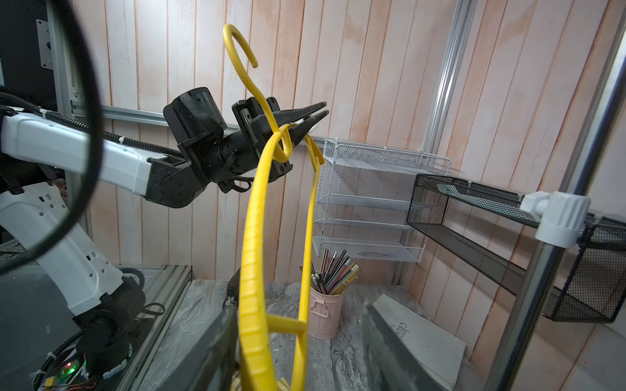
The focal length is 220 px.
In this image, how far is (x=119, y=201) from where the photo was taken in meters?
0.656

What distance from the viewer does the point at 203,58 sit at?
0.592 meters

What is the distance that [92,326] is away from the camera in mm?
340

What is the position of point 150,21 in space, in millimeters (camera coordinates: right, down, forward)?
(-383, -408, 556)

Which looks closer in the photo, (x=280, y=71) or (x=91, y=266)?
(x=91, y=266)

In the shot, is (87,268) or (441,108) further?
(441,108)

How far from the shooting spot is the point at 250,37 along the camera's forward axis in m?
0.598

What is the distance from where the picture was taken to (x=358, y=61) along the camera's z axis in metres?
0.646

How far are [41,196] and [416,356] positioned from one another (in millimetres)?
733

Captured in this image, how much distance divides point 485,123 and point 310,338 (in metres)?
0.662

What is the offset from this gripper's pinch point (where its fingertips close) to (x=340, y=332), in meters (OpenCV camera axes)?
(0.099, 0.272, 0.445)

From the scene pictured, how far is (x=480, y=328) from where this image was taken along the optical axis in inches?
20.67

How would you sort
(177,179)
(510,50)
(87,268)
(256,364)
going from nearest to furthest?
(256,364) < (177,179) < (87,268) < (510,50)

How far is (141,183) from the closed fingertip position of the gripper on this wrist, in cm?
30.2

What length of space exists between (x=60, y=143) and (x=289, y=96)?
1.644 feet

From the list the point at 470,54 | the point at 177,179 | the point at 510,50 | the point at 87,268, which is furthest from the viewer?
the point at 470,54

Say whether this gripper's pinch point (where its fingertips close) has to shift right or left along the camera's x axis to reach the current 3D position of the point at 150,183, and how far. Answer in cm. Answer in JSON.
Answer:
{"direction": "left", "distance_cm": 20.4}

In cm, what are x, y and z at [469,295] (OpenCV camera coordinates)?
(43.1, 24.5, 55.7)

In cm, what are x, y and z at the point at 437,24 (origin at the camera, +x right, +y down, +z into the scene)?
(40.7, -46.4, 64.6)

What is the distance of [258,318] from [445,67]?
841mm

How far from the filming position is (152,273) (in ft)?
2.159

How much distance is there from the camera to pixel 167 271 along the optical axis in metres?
0.673

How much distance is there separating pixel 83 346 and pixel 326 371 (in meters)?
0.427

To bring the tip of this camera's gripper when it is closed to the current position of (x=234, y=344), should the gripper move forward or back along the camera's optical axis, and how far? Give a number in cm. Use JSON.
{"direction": "back", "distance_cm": 2.5}

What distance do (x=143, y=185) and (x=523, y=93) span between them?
0.754 metres

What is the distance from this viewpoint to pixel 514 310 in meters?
0.252

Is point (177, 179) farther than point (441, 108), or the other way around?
point (441, 108)
